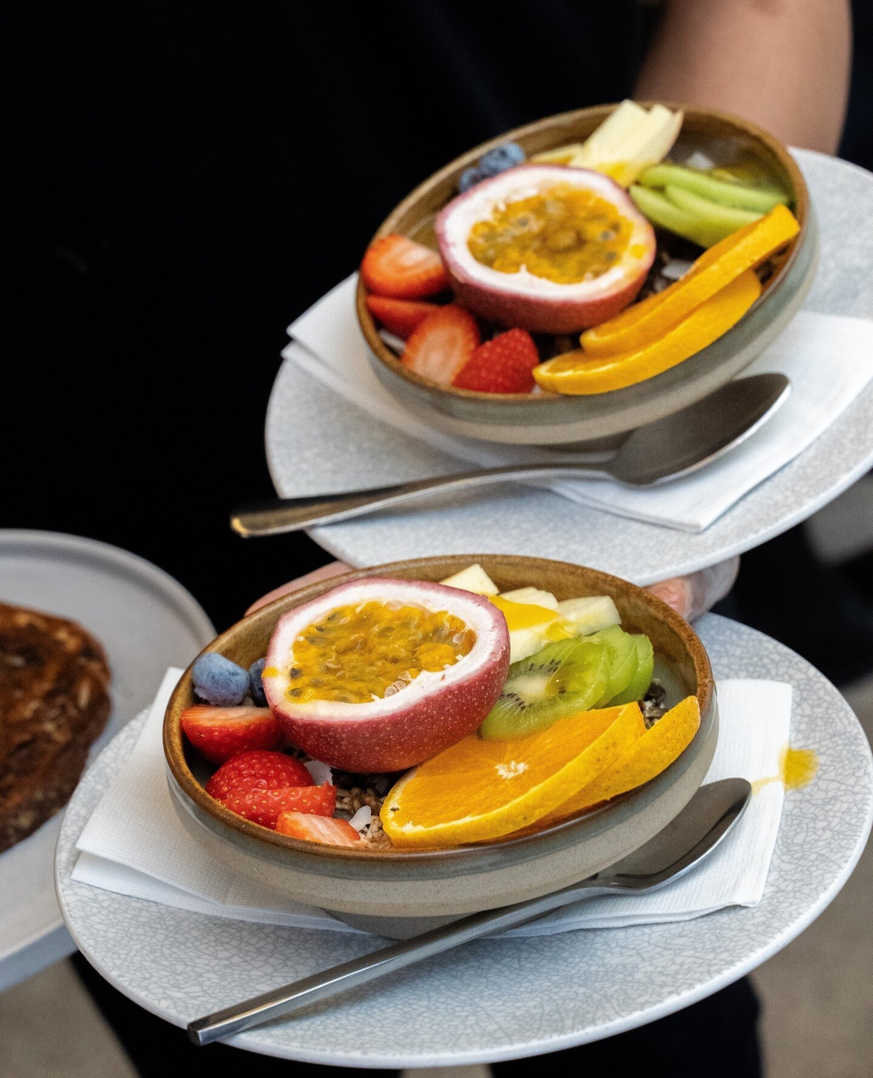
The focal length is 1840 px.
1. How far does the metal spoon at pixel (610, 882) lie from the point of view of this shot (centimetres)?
54.9 cm
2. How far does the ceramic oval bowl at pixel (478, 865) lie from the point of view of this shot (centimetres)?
50.5 cm
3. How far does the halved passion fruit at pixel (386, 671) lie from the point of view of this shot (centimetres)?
55.8 cm
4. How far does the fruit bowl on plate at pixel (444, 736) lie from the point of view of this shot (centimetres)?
54.6 cm
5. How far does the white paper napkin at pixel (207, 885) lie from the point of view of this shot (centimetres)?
57.9 cm
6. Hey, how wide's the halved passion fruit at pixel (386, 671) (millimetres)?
75 mm
